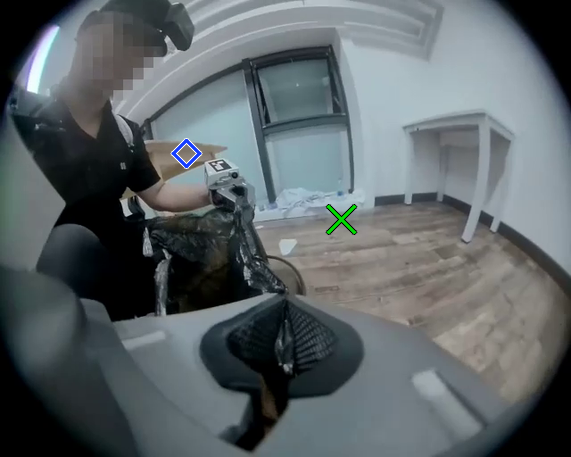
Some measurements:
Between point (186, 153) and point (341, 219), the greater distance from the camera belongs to point (341, 219).
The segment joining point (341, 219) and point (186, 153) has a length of 125.4 cm.
